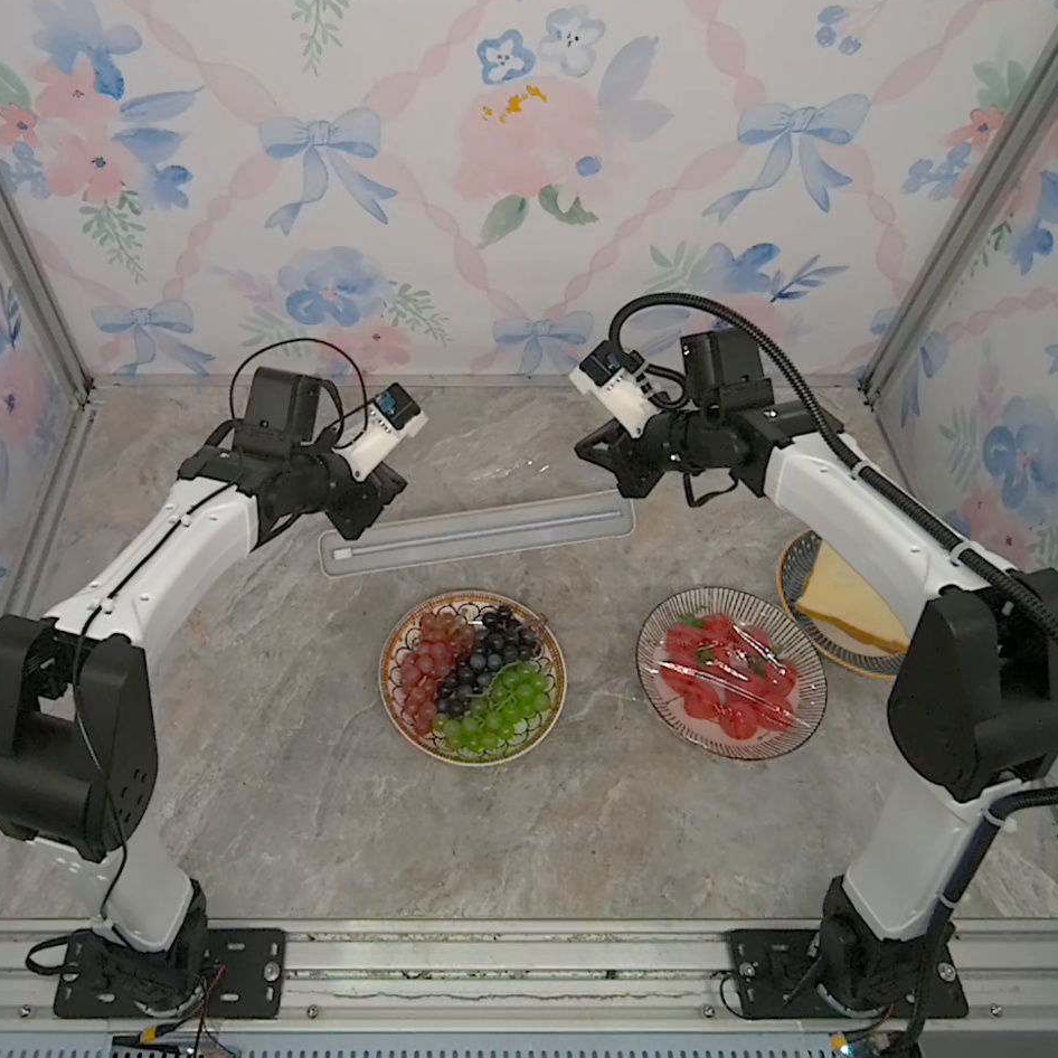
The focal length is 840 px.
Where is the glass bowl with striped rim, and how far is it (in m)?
(733, 646), 0.954 m
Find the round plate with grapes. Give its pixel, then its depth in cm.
(464, 669), 90.4 cm
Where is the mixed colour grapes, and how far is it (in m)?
(463, 669), 0.902 m
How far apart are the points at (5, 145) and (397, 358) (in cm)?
56.4
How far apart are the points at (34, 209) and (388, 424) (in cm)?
60.4
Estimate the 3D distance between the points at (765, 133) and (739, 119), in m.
0.04
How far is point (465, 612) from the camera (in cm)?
97.4
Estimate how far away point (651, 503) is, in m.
1.10
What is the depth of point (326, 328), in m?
1.20
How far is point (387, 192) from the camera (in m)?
1.04
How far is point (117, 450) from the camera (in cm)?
115.9
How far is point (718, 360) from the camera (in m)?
0.72
